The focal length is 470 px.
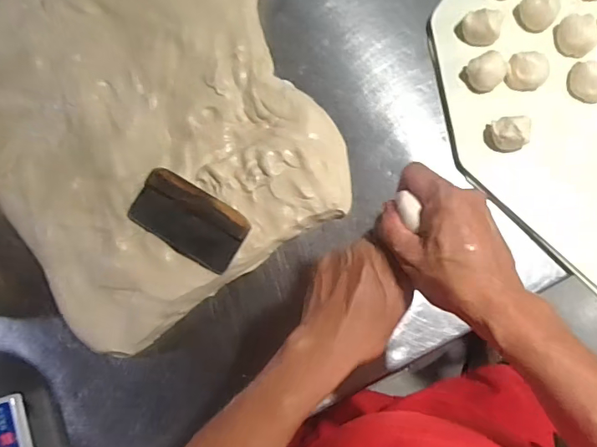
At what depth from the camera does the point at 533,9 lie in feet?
2.027

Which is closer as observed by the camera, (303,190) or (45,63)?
(303,190)

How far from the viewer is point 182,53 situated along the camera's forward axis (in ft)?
2.149

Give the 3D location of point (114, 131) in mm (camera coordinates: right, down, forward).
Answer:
(-241, -116, 649)

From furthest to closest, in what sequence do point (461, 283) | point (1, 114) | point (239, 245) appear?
point (1, 114)
point (239, 245)
point (461, 283)

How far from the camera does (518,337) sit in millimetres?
317

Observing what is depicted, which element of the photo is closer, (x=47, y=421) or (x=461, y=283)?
(x=461, y=283)

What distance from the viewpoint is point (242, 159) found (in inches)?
24.66

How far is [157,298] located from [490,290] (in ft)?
1.382

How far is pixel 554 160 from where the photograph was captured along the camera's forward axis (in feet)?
1.995

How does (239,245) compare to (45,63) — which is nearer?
(239,245)

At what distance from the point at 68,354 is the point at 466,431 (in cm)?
51.7

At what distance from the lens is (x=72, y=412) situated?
0.614m

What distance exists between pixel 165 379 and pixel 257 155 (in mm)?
320

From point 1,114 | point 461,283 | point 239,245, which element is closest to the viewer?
point 461,283

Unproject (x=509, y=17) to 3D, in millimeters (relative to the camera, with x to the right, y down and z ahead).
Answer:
(277, -264, 635)

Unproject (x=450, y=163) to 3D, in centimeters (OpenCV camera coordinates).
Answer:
(19.9, -7.5, 61.7)

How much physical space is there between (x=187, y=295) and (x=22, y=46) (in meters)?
0.405

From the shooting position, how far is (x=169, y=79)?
2.158 feet

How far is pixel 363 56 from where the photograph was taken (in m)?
0.662

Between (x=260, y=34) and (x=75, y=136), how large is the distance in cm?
28.1

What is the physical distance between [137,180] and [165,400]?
0.959 feet

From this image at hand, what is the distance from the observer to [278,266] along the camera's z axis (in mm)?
626
